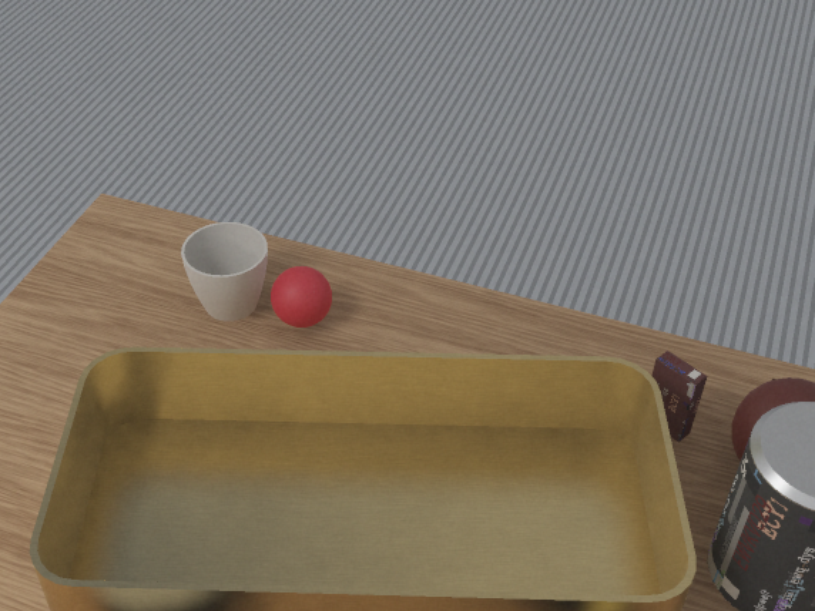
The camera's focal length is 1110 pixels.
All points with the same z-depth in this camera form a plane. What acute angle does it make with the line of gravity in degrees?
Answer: 43°.
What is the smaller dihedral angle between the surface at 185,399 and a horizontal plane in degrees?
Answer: 90°.
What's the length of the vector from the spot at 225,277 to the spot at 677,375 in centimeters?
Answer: 30 centimeters.
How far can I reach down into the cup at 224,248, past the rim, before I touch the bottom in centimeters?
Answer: 5 centimeters.
